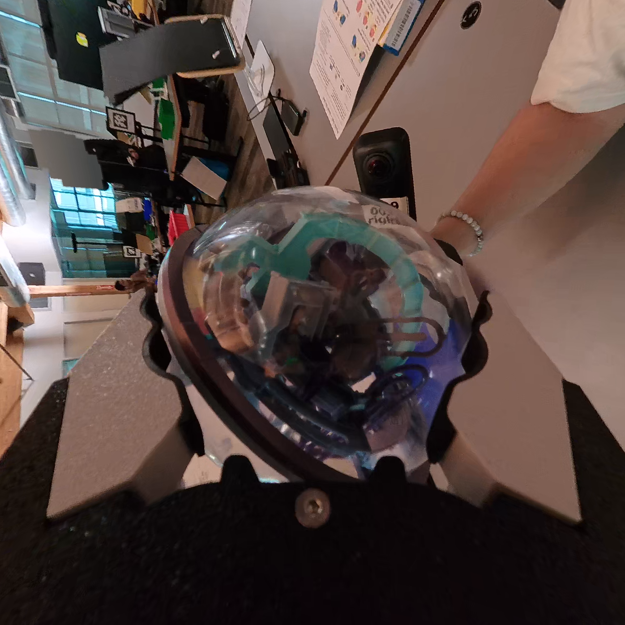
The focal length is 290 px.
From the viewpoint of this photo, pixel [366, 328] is 4.6 inches away.
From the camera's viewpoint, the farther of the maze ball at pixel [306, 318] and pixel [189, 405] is the maze ball at pixel [306, 318].
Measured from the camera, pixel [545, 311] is 17.3 inches away.
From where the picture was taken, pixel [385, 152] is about 9.1 inches away.
